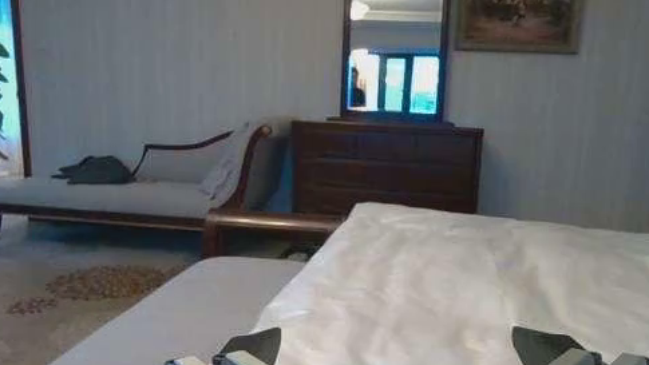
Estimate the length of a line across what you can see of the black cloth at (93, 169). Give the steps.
Actual span ≈ 47.0 cm
Edges: (59, 169), (127, 169)
Span in the image = 127 - 59 = 68 px
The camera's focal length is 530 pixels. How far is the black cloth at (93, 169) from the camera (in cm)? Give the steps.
Depth = focal length × actual span / span in the image = 530 × 47.0 / 68 = 366.3 cm
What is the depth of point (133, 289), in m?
2.642
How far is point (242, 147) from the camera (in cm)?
299.2
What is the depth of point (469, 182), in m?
3.123
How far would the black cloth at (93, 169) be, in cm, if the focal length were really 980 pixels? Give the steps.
Depth = focal length × actual span / span in the image = 980 × 47.0 / 68 = 677.4 cm
